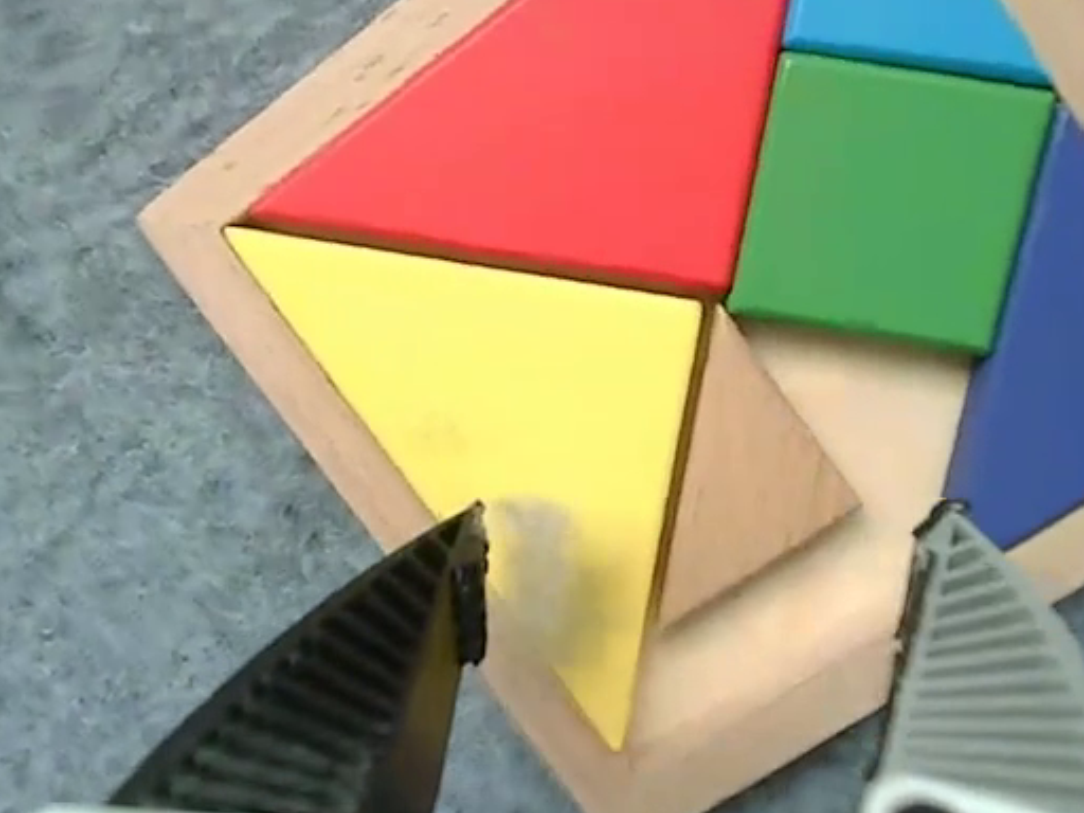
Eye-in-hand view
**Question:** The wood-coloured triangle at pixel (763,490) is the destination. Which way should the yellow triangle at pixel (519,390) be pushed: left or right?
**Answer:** right

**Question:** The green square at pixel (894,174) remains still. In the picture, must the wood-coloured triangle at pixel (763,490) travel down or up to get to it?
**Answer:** up

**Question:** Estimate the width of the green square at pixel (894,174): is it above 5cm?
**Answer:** no

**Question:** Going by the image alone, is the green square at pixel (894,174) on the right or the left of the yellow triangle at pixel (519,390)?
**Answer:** right

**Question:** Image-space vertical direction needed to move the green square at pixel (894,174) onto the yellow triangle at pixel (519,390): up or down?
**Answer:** down

